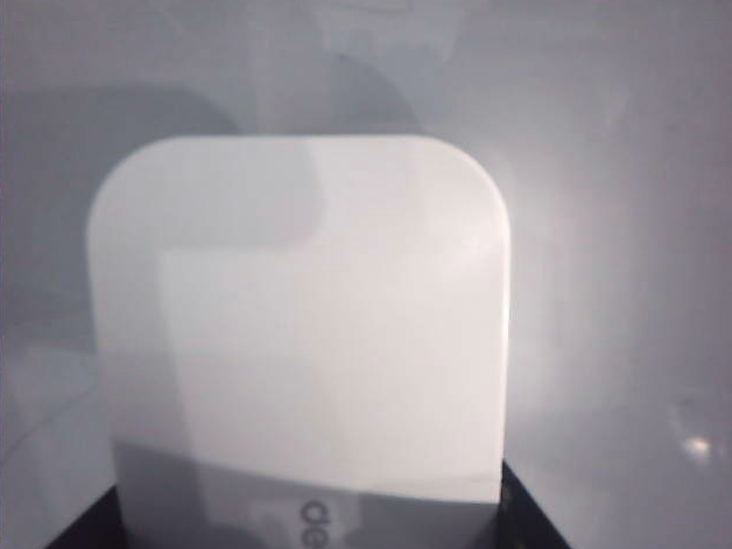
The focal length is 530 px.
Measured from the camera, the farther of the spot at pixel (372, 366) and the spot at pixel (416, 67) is the spot at pixel (416, 67).
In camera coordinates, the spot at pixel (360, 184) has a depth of 0.079 metres.
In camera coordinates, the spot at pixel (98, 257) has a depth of 0.080 metres.
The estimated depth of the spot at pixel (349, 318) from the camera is 0.083 metres.
